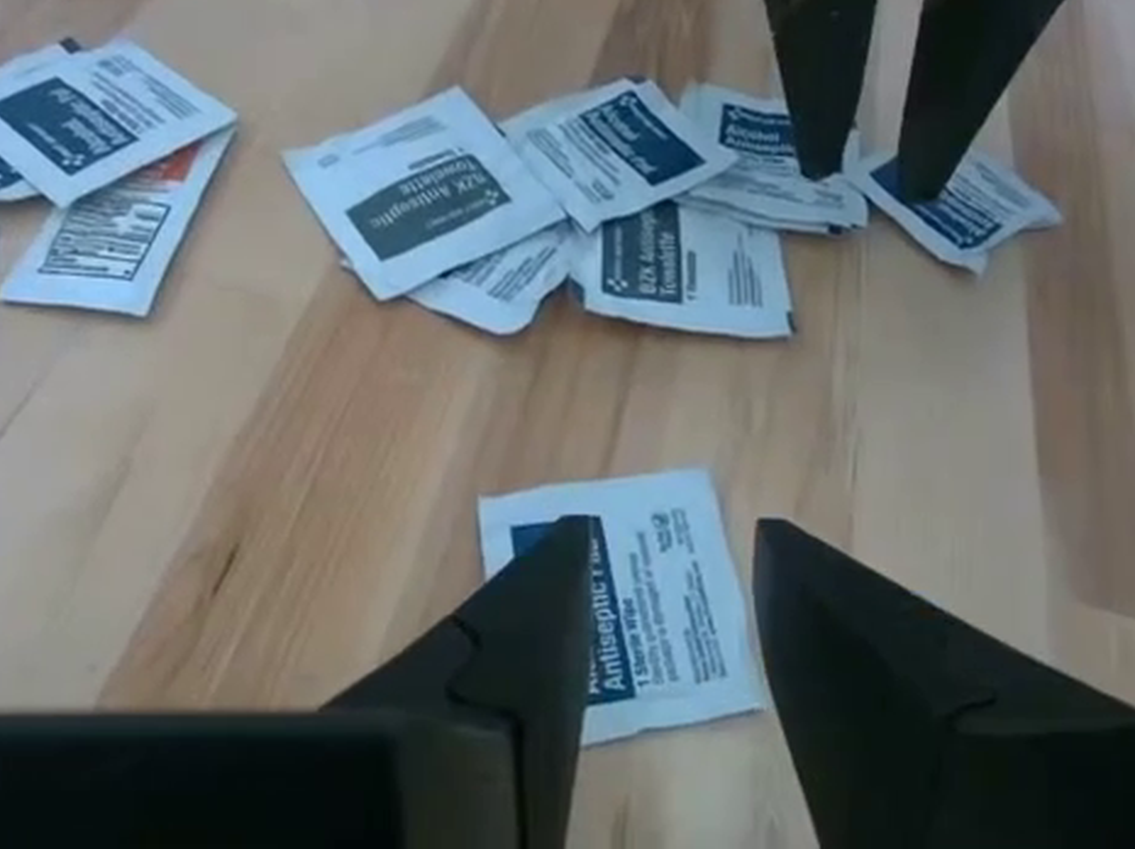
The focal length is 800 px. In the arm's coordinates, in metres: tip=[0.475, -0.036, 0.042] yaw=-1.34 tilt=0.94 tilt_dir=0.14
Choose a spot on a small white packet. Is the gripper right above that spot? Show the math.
Small white packet: pixel (672, 674)
Going straight down, the gripper lands at: (619, 651)
Gap right in the image ≈ 0.010 m
Gap up in the image ≈ -0.004 m
Image right, in the arm's axes = (cos(yaw), sin(yaw)) = (cos(-1.34), sin(-1.34)) = (0.229, -0.973)
Image up, in the arm's axes = (-sin(yaw), cos(yaw)) = (0.973, 0.229)
Move = gap right × image right + gap up × image up = 0.010 × (0.229, -0.973) + (-0.004) × (0.973, 0.229) = (-0.002, -0.011) m
New position = tip + move = (0.475, -0.036) + (-0.002, -0.011) = (0.473, -0.047) m
Distance to move = √((-0.002)² + (-0.011)²) = 0.011 m
Lined up (within 0.02 m)? 0.011 < 0.02, so yes
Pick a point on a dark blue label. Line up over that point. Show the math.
Dark blue label: pixel (52, 115)
Going straight down, the gripper lands at: (619, 651)
Gap right in the image ≈ -0.146 m
Gap up in the image ≈ 0.128 m
Image right, in the arm's axes = (cos(yaw), sin(yaw)) = (cos(-1.34), sin(-1.34)) = (0.229, -0.973)
Image up, in the arm's axes = (-sin(yaw), cos(yaw)) = (0.973, 0.229)
Move = gap right × image right + gap up × image up = -0.146 × (0.229, -0.973) + 0.128 × (0.973, 0.229) = (0.091, 0.171) m
New position = tip + move = (0.475, -0.036) + (0.091, 0.171) = (0.566, 0.135) m
Distance to move = √(0.091² + 0.171²) = 0.194 m
Lined up to begin with (within 0.02 m)? 0.194 ≥ 0.02, so no
